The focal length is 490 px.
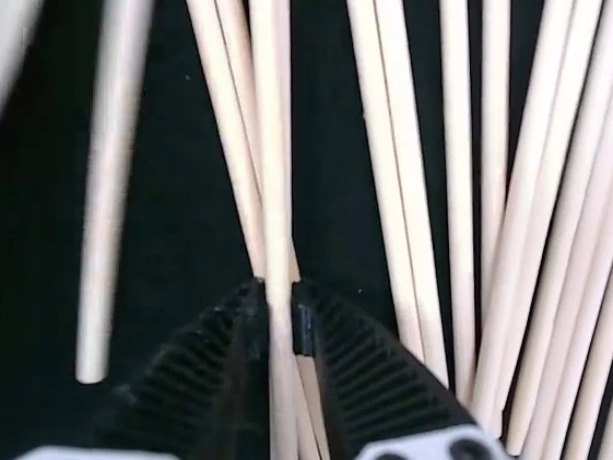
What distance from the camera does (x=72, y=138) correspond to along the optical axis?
12.1cm

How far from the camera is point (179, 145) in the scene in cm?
12.3

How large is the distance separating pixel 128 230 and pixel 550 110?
0.108m

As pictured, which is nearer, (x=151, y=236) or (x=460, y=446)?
(x=460, y=446)

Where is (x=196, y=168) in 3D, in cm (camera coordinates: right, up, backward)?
(-2.7, 1.5, -12.4)

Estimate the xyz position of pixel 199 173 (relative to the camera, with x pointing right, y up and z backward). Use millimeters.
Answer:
(-27, 14, -125)

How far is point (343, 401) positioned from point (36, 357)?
0.290 ft

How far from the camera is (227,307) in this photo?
0.118 meters

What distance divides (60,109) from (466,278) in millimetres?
108

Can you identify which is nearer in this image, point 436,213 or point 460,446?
point 460,446

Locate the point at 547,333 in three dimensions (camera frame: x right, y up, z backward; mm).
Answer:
(67, -29, -134)

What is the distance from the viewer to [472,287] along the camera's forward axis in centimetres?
13.1

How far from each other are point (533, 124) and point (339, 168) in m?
0.048

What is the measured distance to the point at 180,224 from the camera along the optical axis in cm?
12.8

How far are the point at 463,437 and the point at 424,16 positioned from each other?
0.303 ft

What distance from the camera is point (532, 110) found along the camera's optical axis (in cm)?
11.7

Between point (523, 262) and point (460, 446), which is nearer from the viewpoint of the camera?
point (460, 446)

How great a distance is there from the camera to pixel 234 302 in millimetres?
119

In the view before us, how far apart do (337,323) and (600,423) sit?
9.4 centimetres

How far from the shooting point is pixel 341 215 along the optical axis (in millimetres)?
128

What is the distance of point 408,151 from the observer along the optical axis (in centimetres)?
12.0
